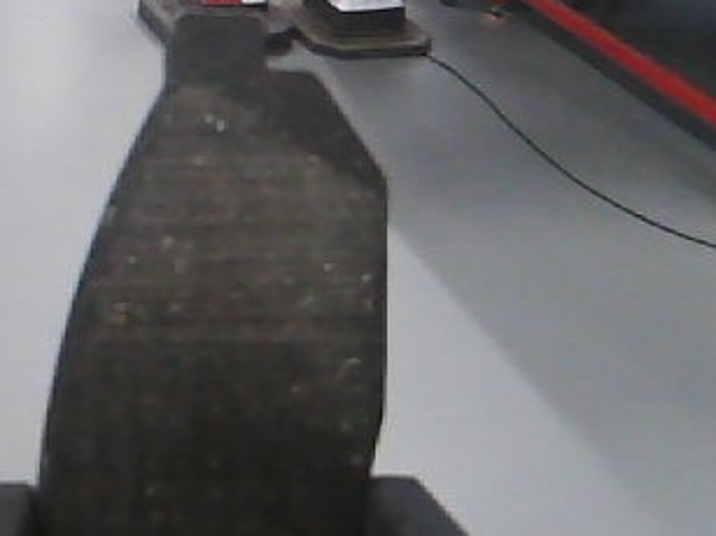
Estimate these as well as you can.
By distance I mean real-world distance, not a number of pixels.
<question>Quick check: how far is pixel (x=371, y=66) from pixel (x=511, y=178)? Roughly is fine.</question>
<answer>~0.63 m</answer>
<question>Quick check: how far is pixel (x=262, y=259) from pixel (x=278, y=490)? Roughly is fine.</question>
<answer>~0.02 m</answer>
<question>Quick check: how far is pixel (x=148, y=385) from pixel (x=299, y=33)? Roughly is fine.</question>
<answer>~3.09 m</answer>
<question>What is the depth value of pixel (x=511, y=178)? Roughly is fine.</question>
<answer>~2.64 m</answer>
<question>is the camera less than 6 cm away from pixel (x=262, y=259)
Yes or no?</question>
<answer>No</answer>
